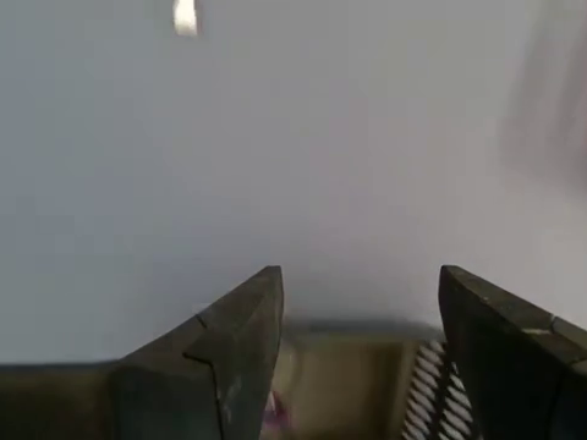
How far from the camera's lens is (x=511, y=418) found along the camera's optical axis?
7.2 cm

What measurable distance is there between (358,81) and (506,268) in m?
0.161

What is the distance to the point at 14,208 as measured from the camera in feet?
0.525

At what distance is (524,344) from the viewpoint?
66mm

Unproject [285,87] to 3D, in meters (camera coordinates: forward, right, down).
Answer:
(0.193, -0.003, -0.064)

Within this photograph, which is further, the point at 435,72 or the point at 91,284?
the point at 435,72

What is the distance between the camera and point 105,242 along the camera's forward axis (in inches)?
6.77

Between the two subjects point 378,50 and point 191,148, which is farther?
point 378,50

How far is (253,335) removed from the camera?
0.074 meters

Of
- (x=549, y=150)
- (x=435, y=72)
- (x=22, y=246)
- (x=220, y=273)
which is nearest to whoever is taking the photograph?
(x=22, y=246)

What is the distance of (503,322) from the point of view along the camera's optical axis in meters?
0.073

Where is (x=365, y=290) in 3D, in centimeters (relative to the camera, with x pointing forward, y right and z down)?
(21.9, 4.0, 3.9)

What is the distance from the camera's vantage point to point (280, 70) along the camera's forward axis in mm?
191

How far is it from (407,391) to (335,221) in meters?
0.114

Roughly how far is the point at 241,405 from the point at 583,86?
0.324 metres

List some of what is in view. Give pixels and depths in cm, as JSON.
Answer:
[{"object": "black bin", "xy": [433, 385], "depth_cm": 22.0}]

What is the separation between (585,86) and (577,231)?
10.7cm

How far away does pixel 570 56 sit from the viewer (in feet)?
0.856
